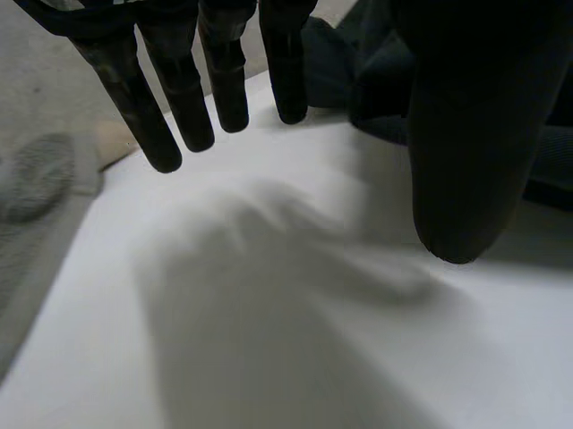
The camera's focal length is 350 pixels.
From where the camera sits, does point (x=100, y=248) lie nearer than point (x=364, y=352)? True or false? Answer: false
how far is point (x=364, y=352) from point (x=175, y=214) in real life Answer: around 16 centimeters
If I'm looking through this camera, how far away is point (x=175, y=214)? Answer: around 23 centimeters
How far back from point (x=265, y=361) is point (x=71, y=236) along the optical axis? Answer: around 13 centimeters
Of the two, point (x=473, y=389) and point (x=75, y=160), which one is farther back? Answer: point (x=75, y=160)
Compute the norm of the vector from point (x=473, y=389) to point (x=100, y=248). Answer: around 21 centimeters
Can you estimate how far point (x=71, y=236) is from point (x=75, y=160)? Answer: around 9 centimeters
